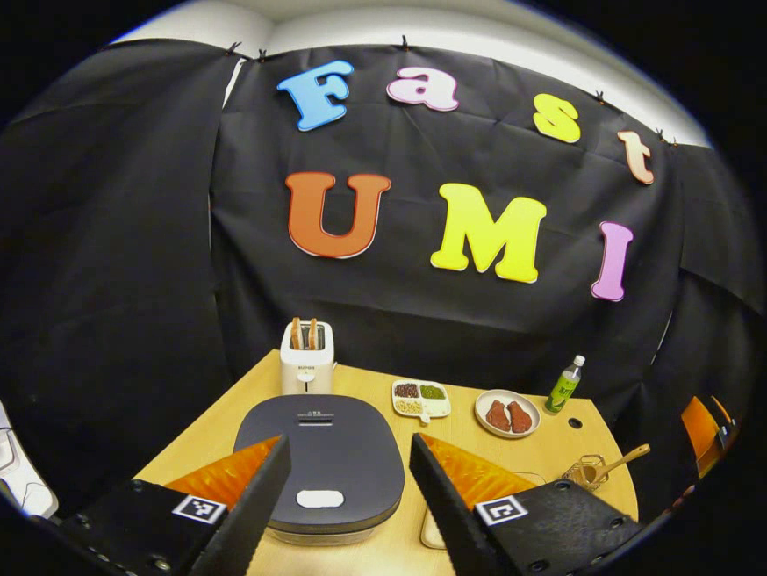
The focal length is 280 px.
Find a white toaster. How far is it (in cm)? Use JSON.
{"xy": [307, 361], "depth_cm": 55.3}
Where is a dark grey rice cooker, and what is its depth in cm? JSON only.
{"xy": [319, 439], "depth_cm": 30.8}
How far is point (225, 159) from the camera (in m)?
0.692
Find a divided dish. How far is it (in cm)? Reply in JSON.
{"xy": [421, 399], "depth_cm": 68.2}
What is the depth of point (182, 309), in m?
0.767
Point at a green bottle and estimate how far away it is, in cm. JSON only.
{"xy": [566, 385], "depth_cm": 56.5}
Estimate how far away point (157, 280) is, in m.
0.662
